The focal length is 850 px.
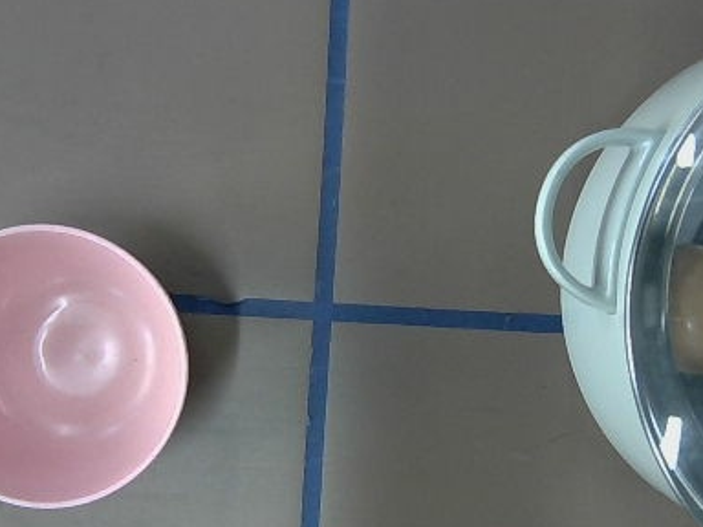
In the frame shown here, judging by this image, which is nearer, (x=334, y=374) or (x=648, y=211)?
(x=648, y=211)

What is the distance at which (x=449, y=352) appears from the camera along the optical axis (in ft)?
1.482

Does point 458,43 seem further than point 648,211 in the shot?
Yes

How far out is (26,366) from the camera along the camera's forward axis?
0.447 m

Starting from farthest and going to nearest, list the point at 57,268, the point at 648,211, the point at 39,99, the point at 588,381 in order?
the point at 39,99
the point at 57,268
the point at 588,381
the point at 648,211

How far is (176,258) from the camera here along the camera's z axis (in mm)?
457

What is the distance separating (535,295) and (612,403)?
0.104m

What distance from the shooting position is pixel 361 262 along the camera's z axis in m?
0.453

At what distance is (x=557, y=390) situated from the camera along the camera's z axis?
45.0cm

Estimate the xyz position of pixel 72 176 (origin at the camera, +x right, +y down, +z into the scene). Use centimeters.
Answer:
(-14.8, -4.6, 45.9)

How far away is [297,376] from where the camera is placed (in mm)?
455

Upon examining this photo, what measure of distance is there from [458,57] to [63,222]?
0.746 ft

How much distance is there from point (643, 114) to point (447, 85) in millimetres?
103

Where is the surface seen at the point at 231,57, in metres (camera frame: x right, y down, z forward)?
(-0.063, -0.108, 0.455)

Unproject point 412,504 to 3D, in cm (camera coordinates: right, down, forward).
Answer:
(3.3, 13.1, 45.3)

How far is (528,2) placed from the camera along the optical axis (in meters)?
0.450

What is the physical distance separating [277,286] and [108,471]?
0.126 meters

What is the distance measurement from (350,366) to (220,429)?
7.8 cm

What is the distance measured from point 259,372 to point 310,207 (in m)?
0.093

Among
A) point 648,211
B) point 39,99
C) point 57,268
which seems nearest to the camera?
point 648,211

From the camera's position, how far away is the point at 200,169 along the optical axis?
0.456 meters

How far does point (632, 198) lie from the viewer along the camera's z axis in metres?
0.332

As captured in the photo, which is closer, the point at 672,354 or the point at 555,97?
the point at 672,354
